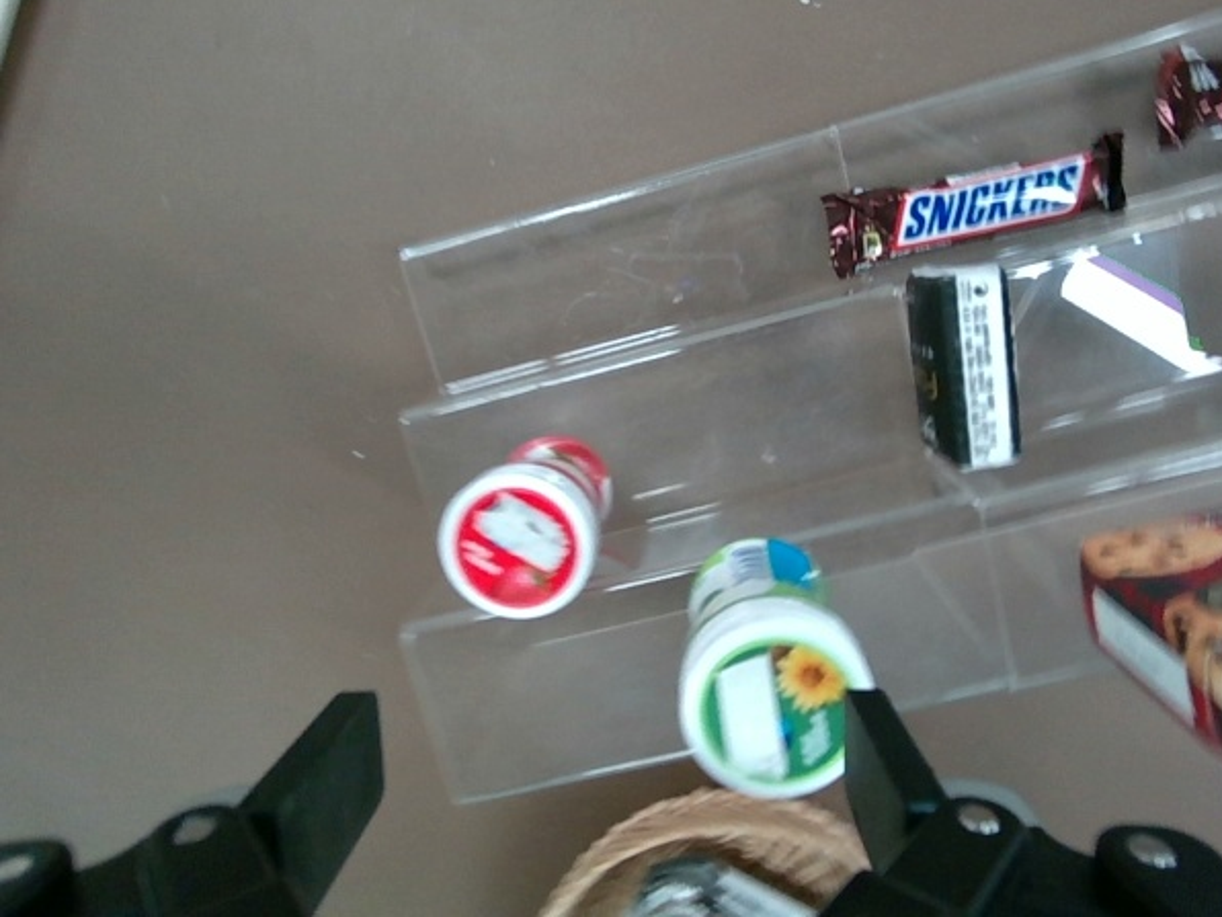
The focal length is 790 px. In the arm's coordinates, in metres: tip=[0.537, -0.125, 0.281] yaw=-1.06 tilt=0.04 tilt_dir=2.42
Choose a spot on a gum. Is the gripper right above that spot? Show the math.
Gum: at (767, 673)
Spot straight below the gripper: (669, 453)
Error right in the image ≈ 0.035 m
Error up in the image ≈ -0.025 m
Image right, in the arm's axes = (cos(yaw), sin(yaw)) = (cos(-1.06), sin(-1.06)) = (0.489, -0.872)
Image up, in the arm's axes = (-sin(yaw), cos(yaw)) = (0.872, 0.489)
Move = error right * image right + error up * image up = 0.035 * (0.489, -0.872) + (-0.025) * (0.872, 0.489) = (-0.005, -0.043) m
New position = tip + move = (0.537, -0.125) + (-0.005, -0.043) = (0.532, -0.168) m
Distance to move = sqrt((-0.005)^2 + (-0.043)^2) = 0.043 m
Lined up (within 0.02 m)? 0.043 >= 0.02, so no
